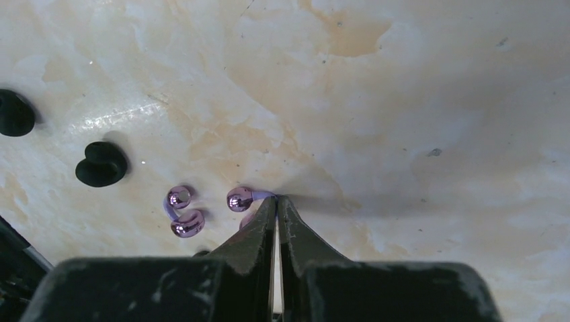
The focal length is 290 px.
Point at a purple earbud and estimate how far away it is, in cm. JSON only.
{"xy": [187, 225], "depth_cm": 15.8}
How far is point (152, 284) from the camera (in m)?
0.032
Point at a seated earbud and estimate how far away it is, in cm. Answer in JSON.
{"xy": [17, 112], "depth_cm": 14.6}
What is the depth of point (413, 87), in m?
0.106
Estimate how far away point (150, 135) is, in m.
0.145
